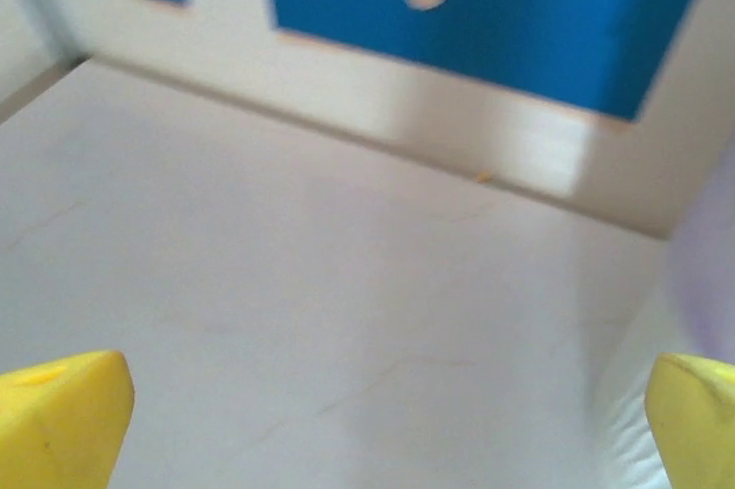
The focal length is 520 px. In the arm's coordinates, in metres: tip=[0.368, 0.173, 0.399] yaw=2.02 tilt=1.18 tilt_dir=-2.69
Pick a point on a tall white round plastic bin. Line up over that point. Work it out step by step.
Tall white round plastic bin: at (721, 273)
Spot straight below the gripper: below the picture
Offset right in the picture ≈ 0.148 m
Offset up in the picture ≈ 0.088 m
Picture right, in the arm's axes = (cos(yaw), sin(yaw)) = (cos(2.02), sin(2.02)) = (-0.434, 0.901)
Picture up, in the arm's axes = (-sin(yaw), cos(yaw)) = (-0.901, -0.434)
Move = offset right × picture right + offset up × picture up = 0.148 × (-0.434, 0.901) + 0.088 × (-0.901, -0.434) = (-0.144, 0.095) m
Goal = tip + move = (0.368, 0.173) + (-0.144, 0.095) = (0.224, 0.268) m
Distance to move = √((-0.144)² + 0.095²) = 0.173 m
Already lined up (within 0.02 m)? 0.173 ≥ 0.02, so no
